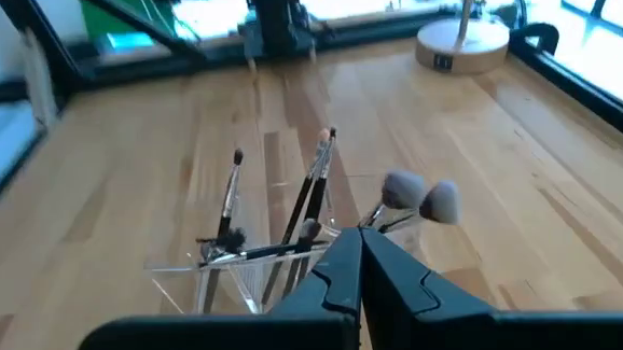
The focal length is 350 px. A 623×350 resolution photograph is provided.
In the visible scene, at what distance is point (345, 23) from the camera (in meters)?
0.677

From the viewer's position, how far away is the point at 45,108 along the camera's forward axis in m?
0.543

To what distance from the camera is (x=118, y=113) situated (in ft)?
1.797

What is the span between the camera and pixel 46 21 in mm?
541

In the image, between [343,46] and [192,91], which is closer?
[192,91]

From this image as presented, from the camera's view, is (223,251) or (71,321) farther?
(71,321)

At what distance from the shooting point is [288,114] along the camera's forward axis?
1.603 feet

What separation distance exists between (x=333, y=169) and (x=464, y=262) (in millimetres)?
168

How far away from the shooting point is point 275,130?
46.3 centimetres

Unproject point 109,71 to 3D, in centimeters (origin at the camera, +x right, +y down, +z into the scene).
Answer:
(-35.1, -18.0, 62.8)

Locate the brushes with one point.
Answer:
(315,191)

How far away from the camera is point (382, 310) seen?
0.254ft

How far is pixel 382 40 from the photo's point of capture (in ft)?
2.081

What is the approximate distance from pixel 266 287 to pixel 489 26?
541mm

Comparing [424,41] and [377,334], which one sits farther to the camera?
[424,41]

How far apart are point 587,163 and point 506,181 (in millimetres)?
94

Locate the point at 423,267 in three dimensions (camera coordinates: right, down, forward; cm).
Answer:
(2.5, 2.0, 7.5)

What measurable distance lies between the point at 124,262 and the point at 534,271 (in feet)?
1.179
